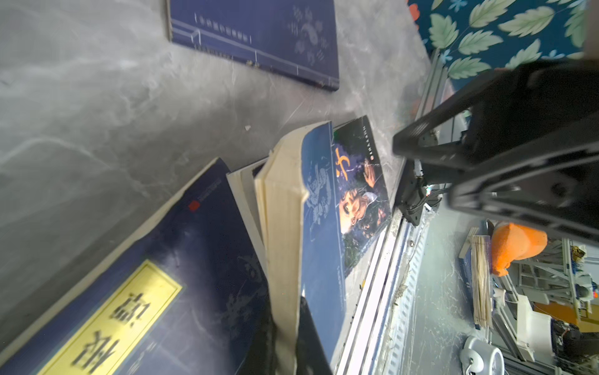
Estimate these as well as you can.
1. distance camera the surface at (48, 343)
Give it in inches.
about 3.9 in
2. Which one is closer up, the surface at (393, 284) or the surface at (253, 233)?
the surface at (253, 233)
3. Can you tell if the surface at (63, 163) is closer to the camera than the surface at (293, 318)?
no
